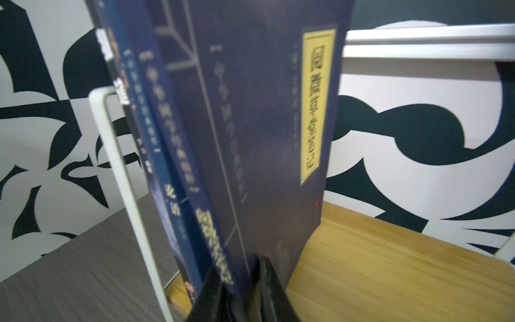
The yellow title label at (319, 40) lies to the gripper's right.
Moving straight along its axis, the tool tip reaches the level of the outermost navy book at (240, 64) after 1.6cm.
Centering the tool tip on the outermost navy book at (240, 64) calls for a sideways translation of 0.1cm to the left.
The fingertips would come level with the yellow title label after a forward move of 6.6cm.
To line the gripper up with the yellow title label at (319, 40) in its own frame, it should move 4.6cm to the right and 10.0cm up.
